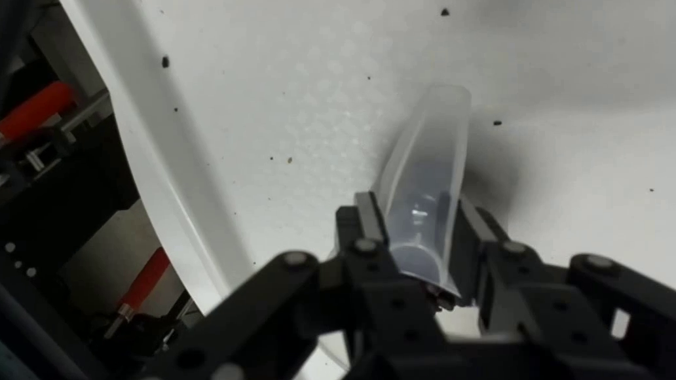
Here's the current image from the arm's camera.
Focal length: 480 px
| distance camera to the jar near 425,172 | 169 mm |
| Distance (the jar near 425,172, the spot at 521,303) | 70 mm |
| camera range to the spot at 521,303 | 106 mm |
